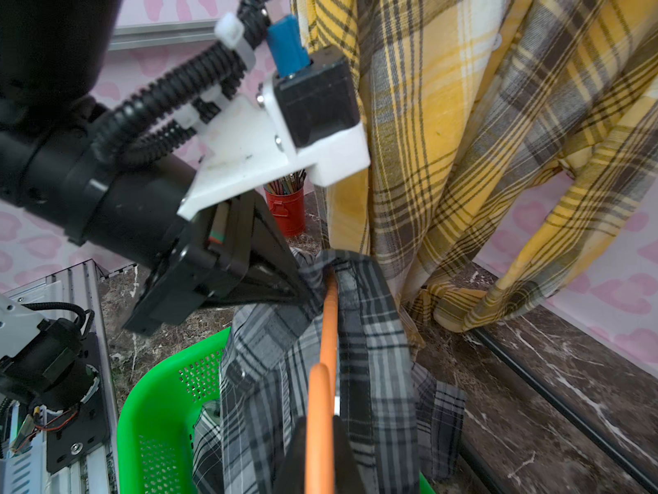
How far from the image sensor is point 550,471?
371 mm

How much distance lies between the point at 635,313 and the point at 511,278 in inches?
11.65

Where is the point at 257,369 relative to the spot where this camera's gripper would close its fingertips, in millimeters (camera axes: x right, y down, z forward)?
(-41, 21, 77)

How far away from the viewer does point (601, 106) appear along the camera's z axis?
300 mm

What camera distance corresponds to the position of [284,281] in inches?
6.77

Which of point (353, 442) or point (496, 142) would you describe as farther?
point (496, 142)

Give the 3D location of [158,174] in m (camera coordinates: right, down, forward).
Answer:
(-0.079, -0.031, 0.124)

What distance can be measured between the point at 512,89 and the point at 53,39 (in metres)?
0.307

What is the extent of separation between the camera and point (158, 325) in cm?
13.2

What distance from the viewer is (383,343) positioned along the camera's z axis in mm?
163

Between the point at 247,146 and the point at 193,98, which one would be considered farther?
the point at 247,146

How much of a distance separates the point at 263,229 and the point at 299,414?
98 millimetres

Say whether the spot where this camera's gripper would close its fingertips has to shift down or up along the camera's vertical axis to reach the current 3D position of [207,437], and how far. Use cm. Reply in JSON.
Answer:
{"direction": "down", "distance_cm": 15.7}

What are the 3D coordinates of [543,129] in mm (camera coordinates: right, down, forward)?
(229, -117, 308)

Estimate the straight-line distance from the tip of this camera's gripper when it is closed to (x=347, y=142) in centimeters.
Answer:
9.7

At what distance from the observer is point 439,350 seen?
0.487m

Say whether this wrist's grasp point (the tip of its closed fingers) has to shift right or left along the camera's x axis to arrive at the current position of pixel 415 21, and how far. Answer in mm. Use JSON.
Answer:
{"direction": "right", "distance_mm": 62}

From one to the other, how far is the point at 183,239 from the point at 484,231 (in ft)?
1.336

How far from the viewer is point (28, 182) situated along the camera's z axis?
0.102 metres

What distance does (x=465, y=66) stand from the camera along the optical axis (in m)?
0.220

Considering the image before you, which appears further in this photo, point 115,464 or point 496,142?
point 115,464

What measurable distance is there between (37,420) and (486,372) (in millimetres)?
677

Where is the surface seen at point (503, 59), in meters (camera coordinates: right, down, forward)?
(0.151, -0.152, 0.248)

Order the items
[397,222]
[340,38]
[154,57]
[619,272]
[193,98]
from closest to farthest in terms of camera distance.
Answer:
[193,98] < [340,38] < [397,222] < [619,272] < [154,57]

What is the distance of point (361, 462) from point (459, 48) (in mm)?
271

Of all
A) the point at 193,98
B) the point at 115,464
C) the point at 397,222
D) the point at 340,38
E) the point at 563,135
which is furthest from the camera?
the point at 115,464

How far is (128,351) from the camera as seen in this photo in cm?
46.9
